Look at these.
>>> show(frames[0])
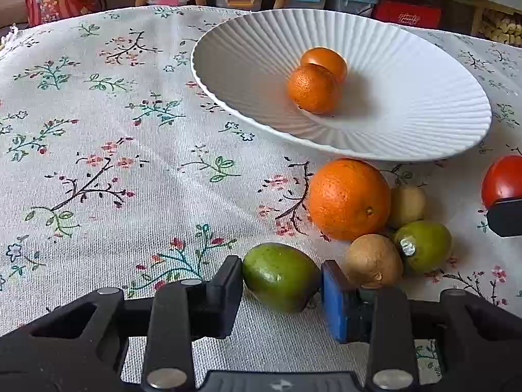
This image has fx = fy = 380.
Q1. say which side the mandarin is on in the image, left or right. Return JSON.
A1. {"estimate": "right"}

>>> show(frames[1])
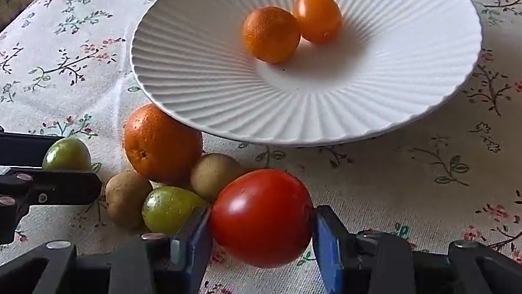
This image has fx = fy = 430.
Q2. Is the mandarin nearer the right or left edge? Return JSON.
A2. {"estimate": "left"}

